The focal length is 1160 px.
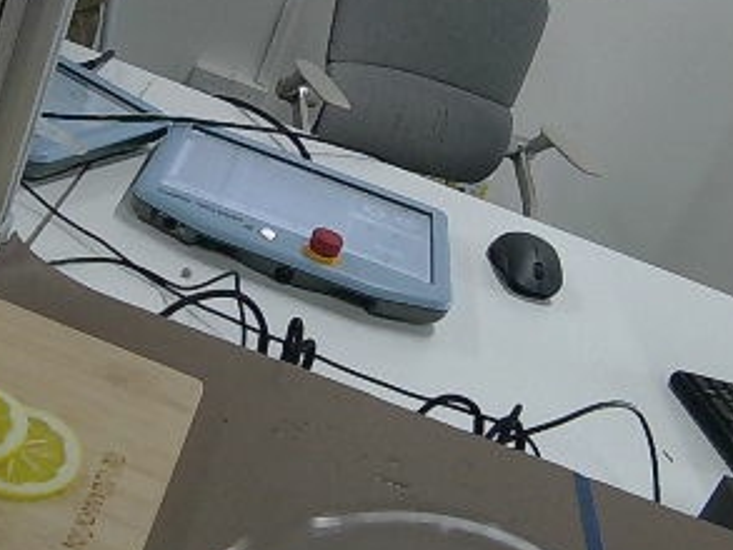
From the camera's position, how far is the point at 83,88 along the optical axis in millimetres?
1118

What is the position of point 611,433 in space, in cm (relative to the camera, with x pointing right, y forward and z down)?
(20.5, 100.1, 13.2)

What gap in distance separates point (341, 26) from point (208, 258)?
1197mm

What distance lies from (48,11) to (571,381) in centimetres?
63.5

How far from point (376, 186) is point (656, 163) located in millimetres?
1622

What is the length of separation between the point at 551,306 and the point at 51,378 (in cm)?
71.3

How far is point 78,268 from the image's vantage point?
0.890m

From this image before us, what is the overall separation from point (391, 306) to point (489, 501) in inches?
14.65

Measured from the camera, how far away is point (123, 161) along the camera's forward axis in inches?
42.68

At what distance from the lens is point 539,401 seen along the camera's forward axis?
1001 millimetres

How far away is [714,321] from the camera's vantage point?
1329 millimetres

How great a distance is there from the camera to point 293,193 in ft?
3.620

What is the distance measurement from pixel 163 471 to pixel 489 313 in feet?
2.007

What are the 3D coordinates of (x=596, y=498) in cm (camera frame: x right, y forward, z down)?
(13.3, 69.9, 13.0)

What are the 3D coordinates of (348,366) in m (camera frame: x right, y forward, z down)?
(-0.014, 0.922, 0.071)

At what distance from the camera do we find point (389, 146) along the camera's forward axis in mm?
2122

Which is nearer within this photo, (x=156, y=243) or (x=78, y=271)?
(x=78, y=271)

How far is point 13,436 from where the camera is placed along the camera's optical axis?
1.639ft

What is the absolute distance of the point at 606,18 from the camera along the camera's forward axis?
251.7 centimetres

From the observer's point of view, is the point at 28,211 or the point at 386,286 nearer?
the point at 28,211

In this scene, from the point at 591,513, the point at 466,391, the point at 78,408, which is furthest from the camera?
the point at 466,391

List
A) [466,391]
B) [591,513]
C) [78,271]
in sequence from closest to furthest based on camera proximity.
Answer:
[591,513] → [78,271] → [466,391]
